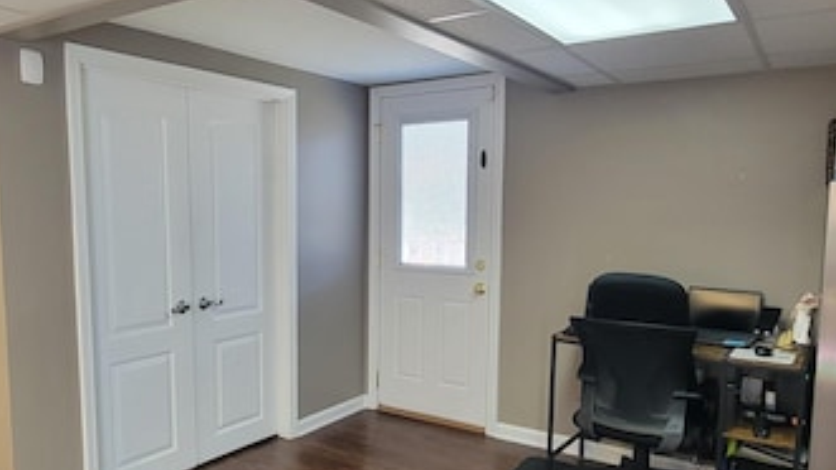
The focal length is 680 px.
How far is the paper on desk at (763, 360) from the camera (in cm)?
280.7
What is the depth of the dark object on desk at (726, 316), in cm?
333.0
